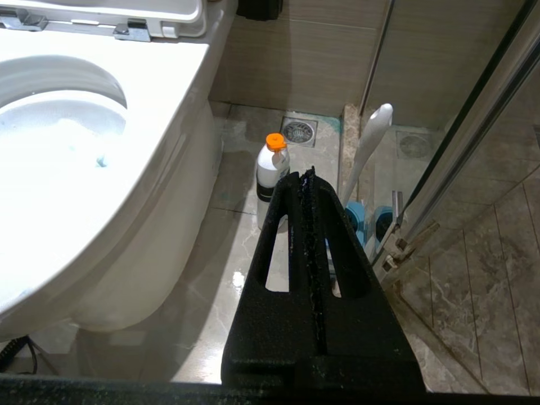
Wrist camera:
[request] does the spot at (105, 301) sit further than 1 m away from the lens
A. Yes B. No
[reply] B
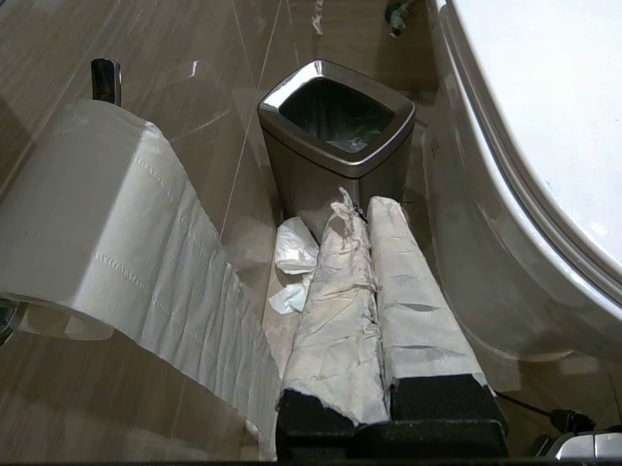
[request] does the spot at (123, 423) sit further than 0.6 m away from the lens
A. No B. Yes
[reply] A
